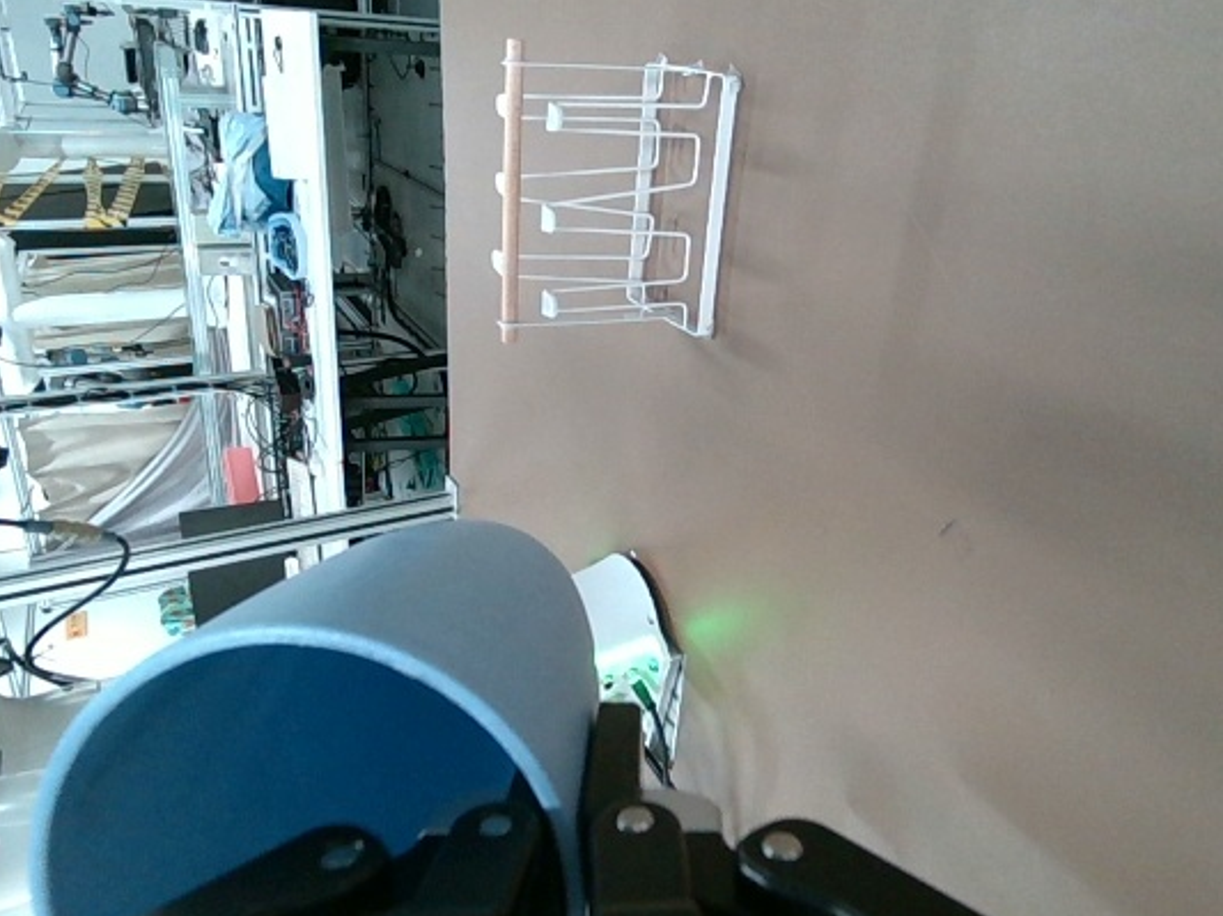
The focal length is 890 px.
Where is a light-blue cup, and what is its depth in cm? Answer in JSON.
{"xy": [377, 696], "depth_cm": 20.6}
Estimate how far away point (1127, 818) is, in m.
0.53
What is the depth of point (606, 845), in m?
0.11
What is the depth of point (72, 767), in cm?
13.4
